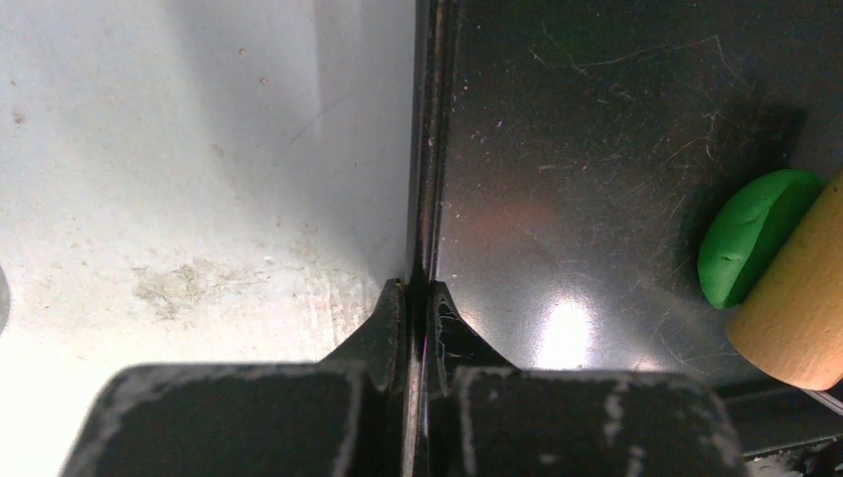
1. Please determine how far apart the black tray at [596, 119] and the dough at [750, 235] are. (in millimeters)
approx. 81 mm
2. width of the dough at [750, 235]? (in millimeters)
approx. 26 mm
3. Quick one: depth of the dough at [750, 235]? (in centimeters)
approx. 16.3 cm
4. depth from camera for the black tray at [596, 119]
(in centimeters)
approx. 14.0 cm
